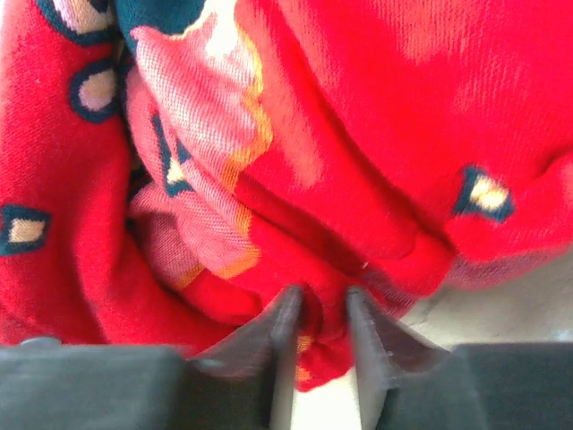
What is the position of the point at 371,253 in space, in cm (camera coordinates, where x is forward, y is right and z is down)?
(12.0, 2.7, 1.2)

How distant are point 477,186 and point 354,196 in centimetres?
3.5

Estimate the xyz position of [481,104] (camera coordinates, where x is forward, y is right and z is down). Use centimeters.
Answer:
(9.5, 5.0, -2.9)

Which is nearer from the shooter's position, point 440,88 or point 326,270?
point 440,88

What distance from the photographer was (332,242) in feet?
0.413

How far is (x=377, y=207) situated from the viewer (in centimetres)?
11.3

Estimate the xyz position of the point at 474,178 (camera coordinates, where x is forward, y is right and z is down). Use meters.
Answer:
(0.105, 0.053, -0.010)

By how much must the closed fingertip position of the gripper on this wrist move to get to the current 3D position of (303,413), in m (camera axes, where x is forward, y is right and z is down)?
(0.140, -0.002, 0.120)

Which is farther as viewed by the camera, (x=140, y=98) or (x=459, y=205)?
(x=140, y=98)

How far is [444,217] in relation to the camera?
0.371ft

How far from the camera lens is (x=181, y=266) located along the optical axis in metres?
0.150

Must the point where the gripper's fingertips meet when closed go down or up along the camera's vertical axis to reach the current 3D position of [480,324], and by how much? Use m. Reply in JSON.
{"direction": "down", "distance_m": 0.032}

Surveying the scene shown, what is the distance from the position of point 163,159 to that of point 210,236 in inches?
1.14

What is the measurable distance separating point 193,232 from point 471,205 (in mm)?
89

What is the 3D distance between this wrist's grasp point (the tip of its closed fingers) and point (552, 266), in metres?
0.122

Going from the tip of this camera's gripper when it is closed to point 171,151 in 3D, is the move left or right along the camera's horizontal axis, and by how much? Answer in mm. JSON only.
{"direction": "left", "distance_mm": 51}

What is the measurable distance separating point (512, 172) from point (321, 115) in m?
0.055

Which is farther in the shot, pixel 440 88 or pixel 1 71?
pixel 1 71

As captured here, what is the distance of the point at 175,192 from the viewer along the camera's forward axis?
13.3cm

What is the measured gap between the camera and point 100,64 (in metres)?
0.133

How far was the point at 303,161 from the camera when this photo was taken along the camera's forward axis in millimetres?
111

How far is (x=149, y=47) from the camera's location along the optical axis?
0.114m

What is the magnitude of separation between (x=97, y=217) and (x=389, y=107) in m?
0.107

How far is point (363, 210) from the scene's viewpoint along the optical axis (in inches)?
4.42

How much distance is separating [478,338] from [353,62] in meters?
0.171
